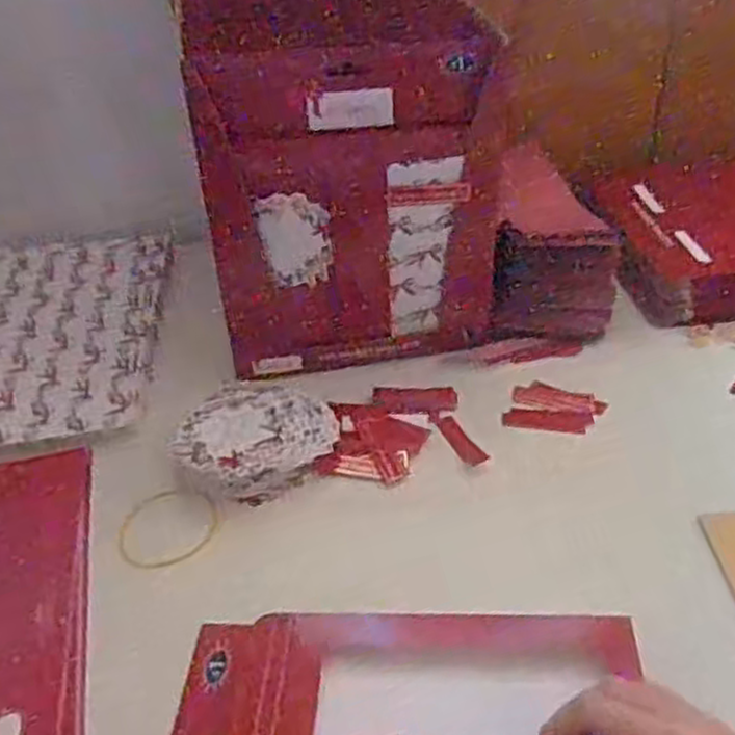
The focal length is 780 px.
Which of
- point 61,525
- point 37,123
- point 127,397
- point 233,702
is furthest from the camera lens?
point 37,123

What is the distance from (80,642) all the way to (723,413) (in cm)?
45.3

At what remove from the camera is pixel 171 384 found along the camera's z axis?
1.973ft

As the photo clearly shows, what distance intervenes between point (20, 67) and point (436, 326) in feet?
1.551

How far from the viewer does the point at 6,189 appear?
785 mm

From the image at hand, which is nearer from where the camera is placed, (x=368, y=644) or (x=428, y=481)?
(x=368, y=644)

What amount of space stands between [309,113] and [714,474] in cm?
36.0

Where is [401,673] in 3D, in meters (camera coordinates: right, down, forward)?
(0.019, 0.161, 0.415)

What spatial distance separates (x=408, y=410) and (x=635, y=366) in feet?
0.619

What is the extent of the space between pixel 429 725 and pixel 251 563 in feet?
0.467

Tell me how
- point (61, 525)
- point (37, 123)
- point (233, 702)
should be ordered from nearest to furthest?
1. point (233, 702)
2. point (61, 525)
3. point (37, 123)

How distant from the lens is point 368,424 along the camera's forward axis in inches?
21.97

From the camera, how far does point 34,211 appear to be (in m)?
0.803

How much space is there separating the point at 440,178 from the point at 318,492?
22.9 cm

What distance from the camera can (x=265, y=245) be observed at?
0.540 metres

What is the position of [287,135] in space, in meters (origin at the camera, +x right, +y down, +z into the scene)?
(-0.051, -0.150, 0.509)

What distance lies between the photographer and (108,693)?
0.418 meters

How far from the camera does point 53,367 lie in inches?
24.02

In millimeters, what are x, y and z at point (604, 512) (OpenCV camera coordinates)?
(151, 91, 486)

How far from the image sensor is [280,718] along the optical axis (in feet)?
1.305

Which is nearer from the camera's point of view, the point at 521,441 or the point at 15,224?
the point at 521,441

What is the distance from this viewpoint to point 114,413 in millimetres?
571

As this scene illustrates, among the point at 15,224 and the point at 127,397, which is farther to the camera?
the point at 15,224
